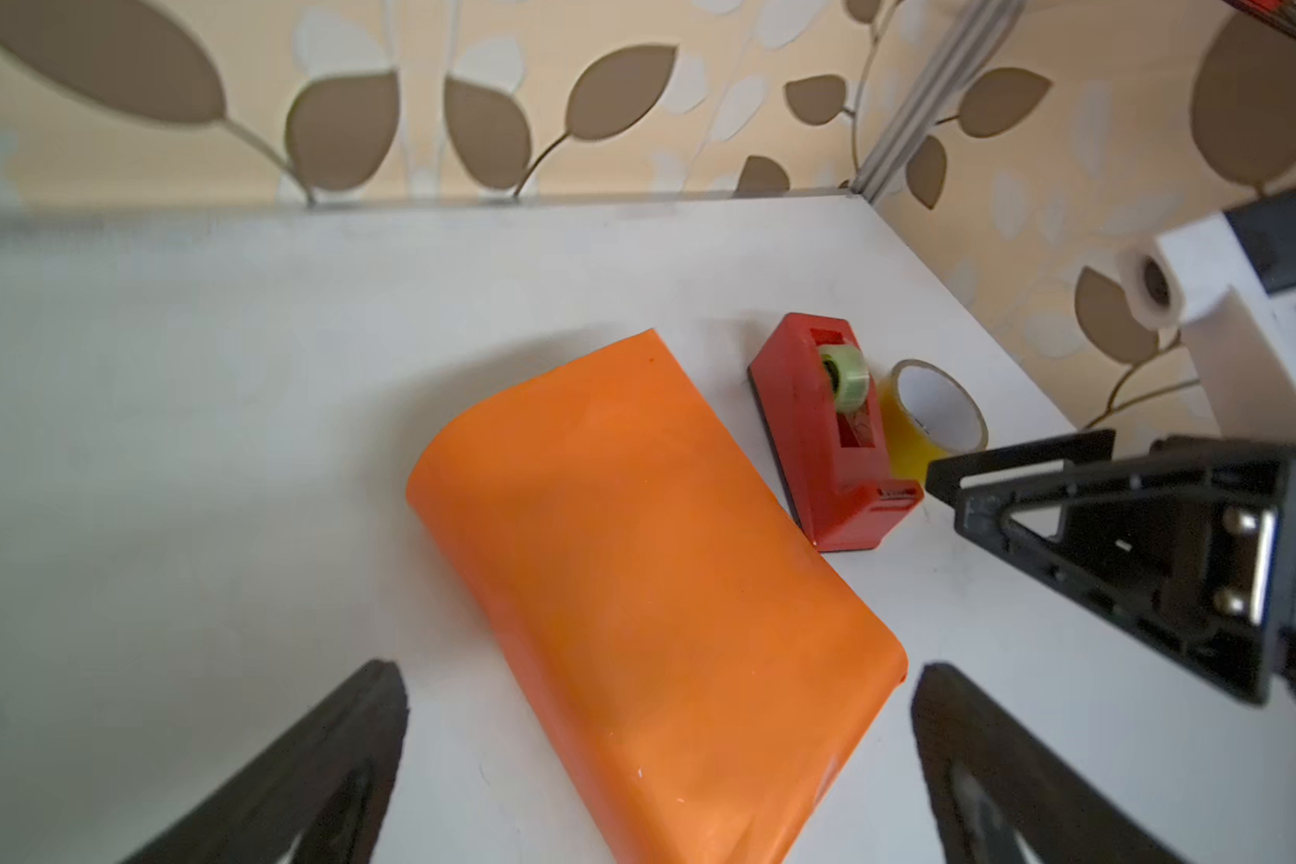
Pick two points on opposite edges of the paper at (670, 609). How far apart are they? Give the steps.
Physical size ≈ 14.6 cm
Opposite edges: (525, 694), (802, 533)
Size in pixels = √((802 − 525)² + (694 − 533)²) = 320 px
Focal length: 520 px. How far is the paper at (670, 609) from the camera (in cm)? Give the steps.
Distance from the camera = focal length × physical size ÷ size in pixels = 520 × 14.6 ÷ 320 = 23.7 cm
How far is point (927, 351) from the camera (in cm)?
54.4
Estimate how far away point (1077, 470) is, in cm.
18.0
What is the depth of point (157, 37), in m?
0.30
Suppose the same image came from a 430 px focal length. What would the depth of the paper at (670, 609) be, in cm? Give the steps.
Distance from the camera = focal length × physical size ÷ size in pixels = 430 × 14.6 ÷ 320 = 19.6 cm
